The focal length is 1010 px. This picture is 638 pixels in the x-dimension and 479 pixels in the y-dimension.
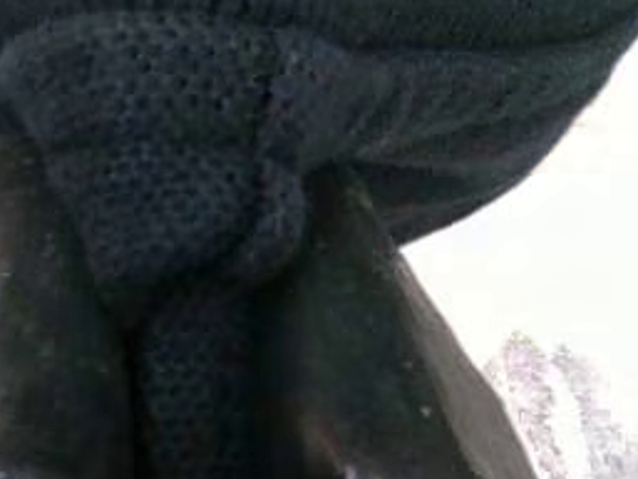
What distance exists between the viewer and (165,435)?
0.063 meters

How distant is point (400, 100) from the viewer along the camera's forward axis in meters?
0.085

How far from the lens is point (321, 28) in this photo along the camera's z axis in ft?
0.246

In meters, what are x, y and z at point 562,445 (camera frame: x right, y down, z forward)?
(0.176, 0.153, 0.782)

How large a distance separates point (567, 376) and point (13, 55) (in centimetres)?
77.2

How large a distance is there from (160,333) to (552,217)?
2.677ft

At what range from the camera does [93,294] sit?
0.062 meters

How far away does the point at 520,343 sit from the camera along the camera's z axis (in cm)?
81.1

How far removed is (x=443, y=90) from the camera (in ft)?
0.296

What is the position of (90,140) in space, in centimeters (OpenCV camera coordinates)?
(-1.5, -0.7, 6.5)

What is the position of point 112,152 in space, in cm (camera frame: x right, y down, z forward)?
(-1.3, -0.6, 6.5)

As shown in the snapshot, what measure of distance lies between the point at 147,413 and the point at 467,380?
0.83 inches

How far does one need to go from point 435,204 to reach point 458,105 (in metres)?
0.023

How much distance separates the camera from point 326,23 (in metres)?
0.075

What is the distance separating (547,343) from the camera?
32.00 inches

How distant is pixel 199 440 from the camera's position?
0.063 metres
